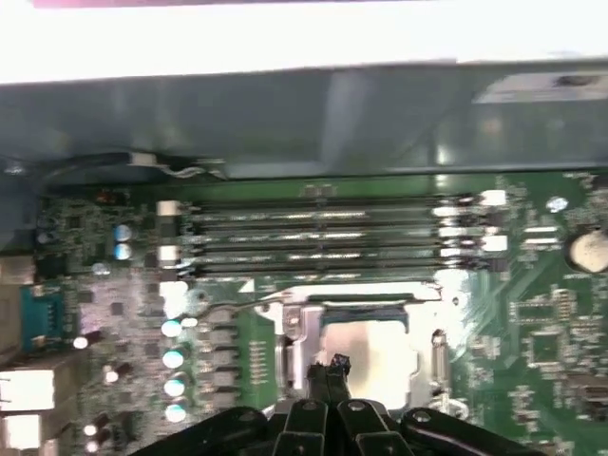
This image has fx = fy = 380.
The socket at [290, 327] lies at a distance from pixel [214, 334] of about 3.7 cm.
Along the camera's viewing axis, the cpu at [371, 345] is 18.2 cm out.
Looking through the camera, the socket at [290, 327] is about 18.6 cm away.
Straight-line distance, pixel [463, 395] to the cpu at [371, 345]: 5.6 cm.
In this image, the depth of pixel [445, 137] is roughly 12.2 cm.
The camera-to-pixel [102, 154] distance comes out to 13.3 cm.
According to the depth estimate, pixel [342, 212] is 18.7 cm from the camera.
